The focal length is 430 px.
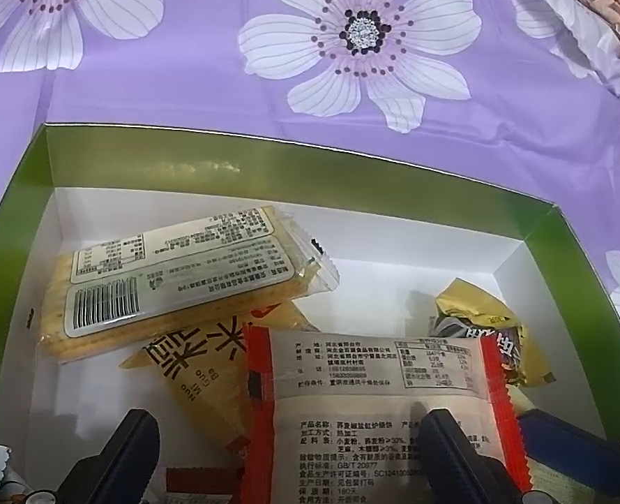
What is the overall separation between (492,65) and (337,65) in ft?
0.66

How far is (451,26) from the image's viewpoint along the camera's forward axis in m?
0.44

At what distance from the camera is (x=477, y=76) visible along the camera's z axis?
18.34 inches

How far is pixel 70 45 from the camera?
336 millimetres

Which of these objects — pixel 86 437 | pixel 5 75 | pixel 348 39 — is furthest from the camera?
pixel 348 39

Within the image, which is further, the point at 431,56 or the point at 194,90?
the point at 431,56

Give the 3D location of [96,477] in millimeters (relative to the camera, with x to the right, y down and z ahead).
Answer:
(-44, 45, 71)

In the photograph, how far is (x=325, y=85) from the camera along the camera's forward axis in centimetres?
41.6

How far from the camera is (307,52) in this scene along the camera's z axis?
0.42 metres

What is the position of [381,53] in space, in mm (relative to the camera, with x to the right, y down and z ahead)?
(81, -223, 440)

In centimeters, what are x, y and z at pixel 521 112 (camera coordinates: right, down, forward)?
(26.5, -18.1, 47.5)

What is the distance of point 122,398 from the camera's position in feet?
0.50

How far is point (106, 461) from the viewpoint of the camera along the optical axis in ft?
0.25

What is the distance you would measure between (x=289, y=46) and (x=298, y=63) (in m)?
0.02

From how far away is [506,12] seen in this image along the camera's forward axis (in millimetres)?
450

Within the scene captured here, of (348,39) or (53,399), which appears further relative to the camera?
(348,39)

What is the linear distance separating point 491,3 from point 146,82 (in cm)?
41.8

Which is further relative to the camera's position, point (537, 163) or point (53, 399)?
point (537, 163)

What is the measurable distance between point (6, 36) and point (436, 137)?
1.440ft

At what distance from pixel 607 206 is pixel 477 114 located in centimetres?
28.2

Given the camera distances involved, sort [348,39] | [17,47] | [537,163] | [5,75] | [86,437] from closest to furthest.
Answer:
[86,437] → [5,75] → [17,47] → [348,39] → [537,163]

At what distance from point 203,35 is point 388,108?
19.9 centimetres

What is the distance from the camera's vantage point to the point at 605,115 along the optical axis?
515 millimetres
